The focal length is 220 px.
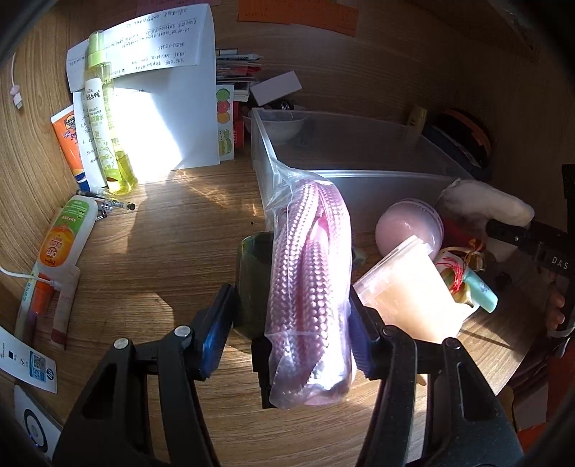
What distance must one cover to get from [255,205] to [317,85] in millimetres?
279

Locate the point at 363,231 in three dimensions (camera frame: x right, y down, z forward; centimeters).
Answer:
(7.6, -0.1, 21.4)

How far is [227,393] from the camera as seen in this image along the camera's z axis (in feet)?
0.36

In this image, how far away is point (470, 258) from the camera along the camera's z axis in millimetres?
140

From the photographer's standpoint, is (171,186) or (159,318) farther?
(171,186)

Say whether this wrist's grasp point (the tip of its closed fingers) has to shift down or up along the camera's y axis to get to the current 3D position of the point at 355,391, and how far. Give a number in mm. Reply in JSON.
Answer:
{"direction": "down", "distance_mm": 71}

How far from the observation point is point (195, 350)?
6.6 cm

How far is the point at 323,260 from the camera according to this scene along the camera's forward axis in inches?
3.58

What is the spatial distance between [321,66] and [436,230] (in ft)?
1.13

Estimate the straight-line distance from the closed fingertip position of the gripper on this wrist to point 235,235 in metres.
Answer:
0.09

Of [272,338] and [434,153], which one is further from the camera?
[434,153]

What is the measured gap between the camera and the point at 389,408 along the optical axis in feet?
0.13

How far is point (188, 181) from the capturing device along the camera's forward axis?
25.6cm

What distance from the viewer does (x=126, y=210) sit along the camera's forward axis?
0.688 feet

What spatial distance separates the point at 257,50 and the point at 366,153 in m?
0.25

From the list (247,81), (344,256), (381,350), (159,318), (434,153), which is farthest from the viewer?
(434,153)

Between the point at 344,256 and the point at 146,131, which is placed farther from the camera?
the point at 146,131

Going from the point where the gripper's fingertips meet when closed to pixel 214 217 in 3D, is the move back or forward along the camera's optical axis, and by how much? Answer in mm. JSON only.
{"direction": "forward", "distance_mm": 84}

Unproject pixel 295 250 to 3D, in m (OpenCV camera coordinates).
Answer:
(0.004, 0.008, 0.094)

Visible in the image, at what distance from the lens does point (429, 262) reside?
0.11 meters

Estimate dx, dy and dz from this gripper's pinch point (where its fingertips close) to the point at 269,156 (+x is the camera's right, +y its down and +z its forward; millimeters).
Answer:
(-13, -88, 20)

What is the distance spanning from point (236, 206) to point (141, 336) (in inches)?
6.21

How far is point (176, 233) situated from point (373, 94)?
43.7 centimetres

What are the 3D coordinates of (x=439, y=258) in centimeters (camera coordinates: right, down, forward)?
(12.5, 2.1, 15.0)

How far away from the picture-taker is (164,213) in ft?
0.70

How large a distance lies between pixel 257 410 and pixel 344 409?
0.181 feet

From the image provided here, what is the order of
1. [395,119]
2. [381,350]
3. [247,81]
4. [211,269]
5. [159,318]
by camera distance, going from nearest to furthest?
[381,350], [159,318], [211,269], [247,81], [395,119]
